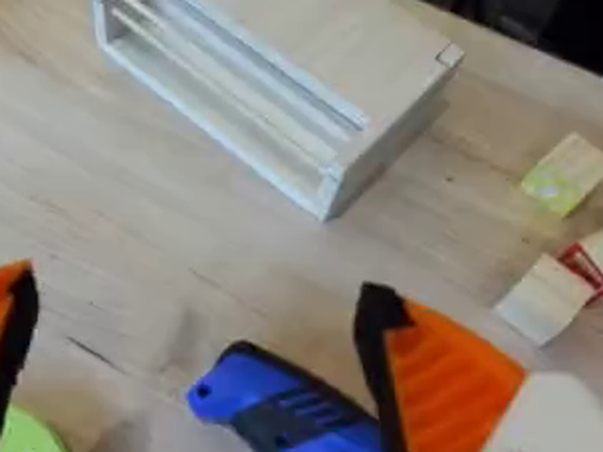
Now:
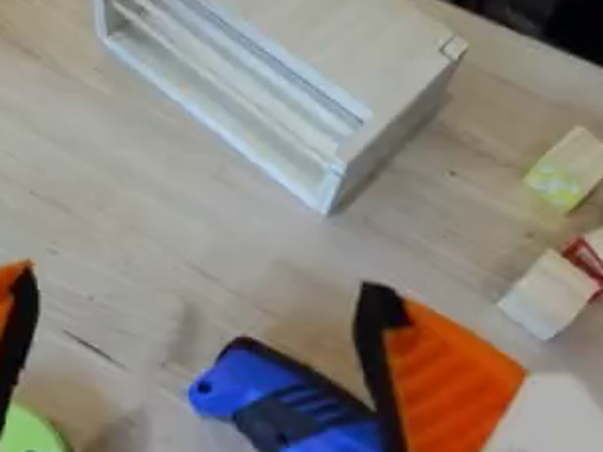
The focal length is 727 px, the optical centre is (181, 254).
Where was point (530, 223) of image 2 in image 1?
[526, 228]
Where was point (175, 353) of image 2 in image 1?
[174, 357]
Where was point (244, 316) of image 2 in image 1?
[243, 320]
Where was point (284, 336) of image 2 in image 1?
[283, 340]
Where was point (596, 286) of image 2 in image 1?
[591, 291]
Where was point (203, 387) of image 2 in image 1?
[202, 391]
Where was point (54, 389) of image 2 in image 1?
[53, 392]
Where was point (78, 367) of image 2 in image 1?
[78, 371]
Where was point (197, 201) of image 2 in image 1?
[196, 206]
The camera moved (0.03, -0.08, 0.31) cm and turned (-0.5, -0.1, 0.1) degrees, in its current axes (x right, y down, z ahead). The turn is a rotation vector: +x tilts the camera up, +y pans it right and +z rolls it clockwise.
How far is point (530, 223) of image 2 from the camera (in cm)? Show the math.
Same point in image 1: (526, 228)
Lens distortion: small
Without the rotation = (526, 228) rotated by (0.5, 0.1, -0.1) degrees = (528, 221)
Shift in x = 528 - 530 = -2 px, too small to triangulate
Estimated depth ≈ 40.4 cm
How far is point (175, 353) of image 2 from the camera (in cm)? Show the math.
Same point in image 1: (174, 357)
Lens distortion: small
Without the rotation = (174, 357) rotated by (0.5, 0.1, -0.1) degrees = (175, 351)
Shift in y = 351 - 353 = -2 px, too small to triangulate
Estimated depth ≈ 36.8 cm
